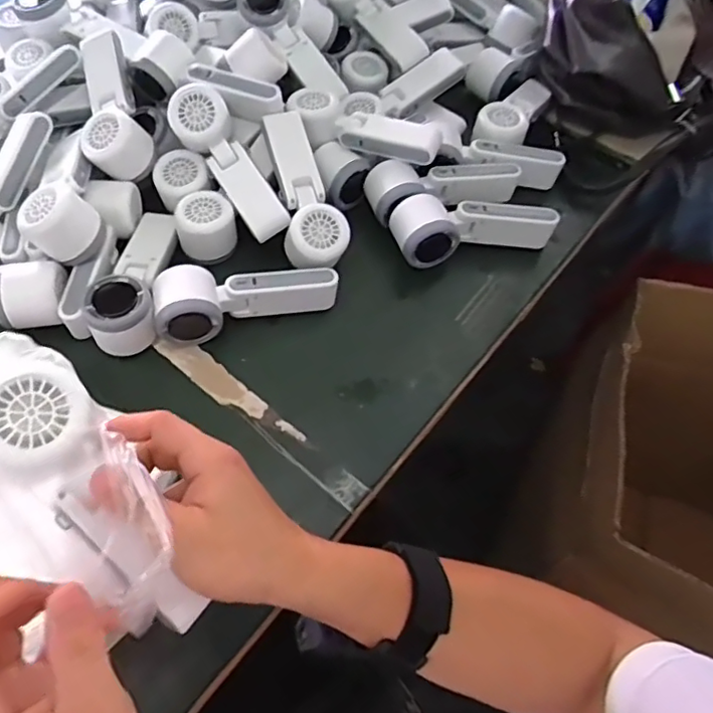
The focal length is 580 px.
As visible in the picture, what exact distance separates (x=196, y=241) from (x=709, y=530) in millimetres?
1174

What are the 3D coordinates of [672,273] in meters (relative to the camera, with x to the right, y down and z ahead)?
(0.532, -0.143, 1.011)

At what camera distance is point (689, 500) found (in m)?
1.203

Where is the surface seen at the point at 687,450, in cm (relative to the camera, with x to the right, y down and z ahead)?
(61.0, 17.0, 112.9)

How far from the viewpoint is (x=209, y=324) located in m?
0.515

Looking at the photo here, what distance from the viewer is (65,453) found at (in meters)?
0.295

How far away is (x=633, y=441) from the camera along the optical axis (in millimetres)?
1176

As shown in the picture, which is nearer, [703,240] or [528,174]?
[528,174]

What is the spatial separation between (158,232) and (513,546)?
99.3cm

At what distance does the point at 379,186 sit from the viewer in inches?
23.72

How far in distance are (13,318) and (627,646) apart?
51.8 cm

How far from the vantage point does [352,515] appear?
468 mm

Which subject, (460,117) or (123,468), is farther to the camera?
(460,117)

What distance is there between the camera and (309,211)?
0.546 m

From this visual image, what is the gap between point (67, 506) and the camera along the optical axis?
0.980 feet

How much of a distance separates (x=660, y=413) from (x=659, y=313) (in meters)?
0.282

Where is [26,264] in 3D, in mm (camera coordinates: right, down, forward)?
(-295, -82, 501)

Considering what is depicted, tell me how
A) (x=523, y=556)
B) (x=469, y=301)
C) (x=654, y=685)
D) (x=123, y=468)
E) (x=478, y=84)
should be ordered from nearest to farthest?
(x=123, y=468)
(x=654, y=685)
(x=469, y=301)
(x=478, y=84)
(x=523, y=556)

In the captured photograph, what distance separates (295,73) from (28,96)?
0.283 m

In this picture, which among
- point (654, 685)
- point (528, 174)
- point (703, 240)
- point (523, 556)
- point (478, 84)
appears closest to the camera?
point (654, 685)

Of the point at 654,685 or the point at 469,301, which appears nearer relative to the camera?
the point at 654,685

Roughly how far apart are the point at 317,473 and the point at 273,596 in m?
0.173

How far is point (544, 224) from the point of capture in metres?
0.606
